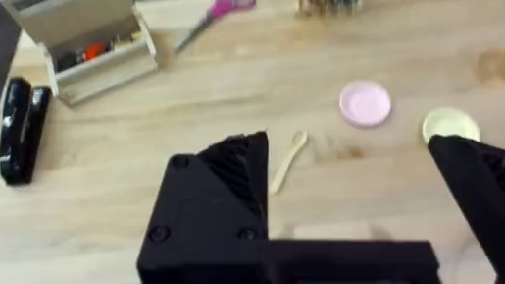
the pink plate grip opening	0.079m
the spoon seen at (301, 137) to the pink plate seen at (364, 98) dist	0.120m
